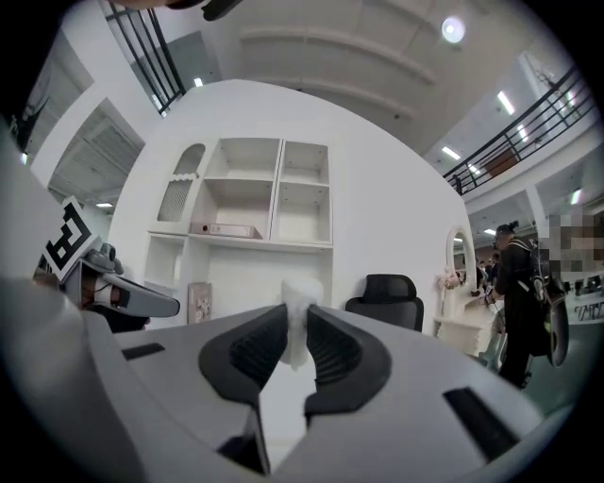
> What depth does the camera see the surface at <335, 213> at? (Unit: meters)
0.919 m
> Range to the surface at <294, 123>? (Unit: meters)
1.081 m
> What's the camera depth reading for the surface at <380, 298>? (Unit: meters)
0.742 m
